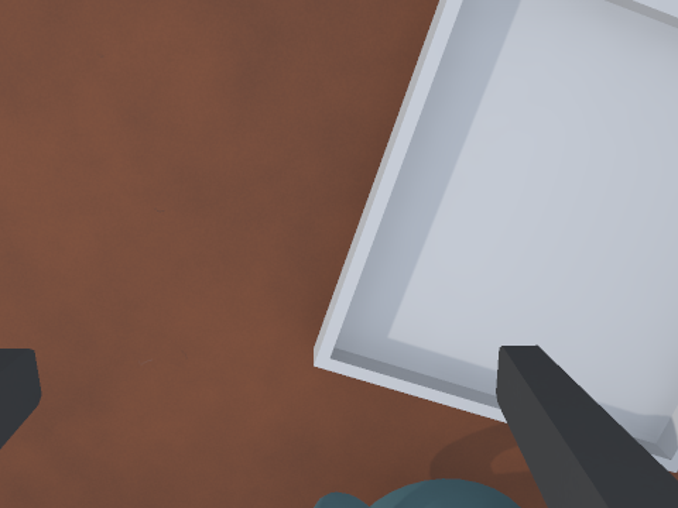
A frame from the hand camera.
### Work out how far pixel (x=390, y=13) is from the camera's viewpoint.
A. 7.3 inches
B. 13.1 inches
A

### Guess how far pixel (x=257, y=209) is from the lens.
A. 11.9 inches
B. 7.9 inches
B

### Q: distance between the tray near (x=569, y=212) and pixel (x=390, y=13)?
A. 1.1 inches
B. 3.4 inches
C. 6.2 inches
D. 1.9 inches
B

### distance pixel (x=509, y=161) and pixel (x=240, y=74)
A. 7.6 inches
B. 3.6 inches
B

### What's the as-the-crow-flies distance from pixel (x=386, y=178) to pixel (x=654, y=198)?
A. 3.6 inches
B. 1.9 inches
A

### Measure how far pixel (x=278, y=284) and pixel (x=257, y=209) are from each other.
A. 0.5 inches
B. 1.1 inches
B

